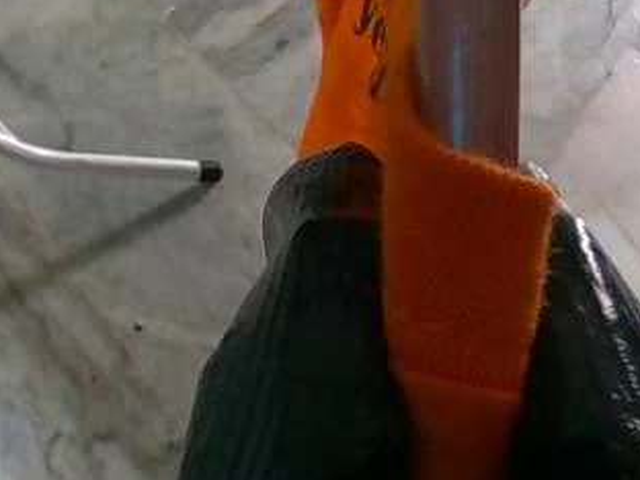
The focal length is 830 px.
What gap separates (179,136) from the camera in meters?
1.08

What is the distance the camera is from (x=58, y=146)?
3.553ft

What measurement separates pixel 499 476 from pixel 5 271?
3.235 ft

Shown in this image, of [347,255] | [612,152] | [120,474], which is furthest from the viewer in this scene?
[612,152]

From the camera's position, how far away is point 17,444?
0.86 m

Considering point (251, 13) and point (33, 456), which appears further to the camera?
point (251, 13)

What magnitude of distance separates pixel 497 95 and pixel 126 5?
126.7 centimetres

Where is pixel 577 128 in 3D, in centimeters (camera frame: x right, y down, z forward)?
(33.2, -14.4, 106.3)

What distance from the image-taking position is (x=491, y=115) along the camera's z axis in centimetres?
6.5

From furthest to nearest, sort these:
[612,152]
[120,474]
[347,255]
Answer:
[612,152] > [120,474] > [347,255]

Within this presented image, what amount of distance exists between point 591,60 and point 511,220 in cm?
116.2

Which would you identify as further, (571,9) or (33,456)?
(571,9)

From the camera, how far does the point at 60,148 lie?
108.1 cm

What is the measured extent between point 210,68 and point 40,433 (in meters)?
0.53

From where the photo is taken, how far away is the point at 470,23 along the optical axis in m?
0.07

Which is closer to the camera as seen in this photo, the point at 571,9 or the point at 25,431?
the point at 25,431

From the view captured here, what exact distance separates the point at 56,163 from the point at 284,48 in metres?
0.39

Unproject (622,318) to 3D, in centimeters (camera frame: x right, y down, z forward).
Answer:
(2.3, 0.6, 6.4)

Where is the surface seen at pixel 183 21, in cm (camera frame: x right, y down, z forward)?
(-20.0, -32.0, 121.6)

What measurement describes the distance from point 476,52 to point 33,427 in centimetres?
87.7

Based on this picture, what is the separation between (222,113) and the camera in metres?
1.10

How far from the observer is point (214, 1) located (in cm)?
124.2

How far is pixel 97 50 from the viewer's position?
1189mm
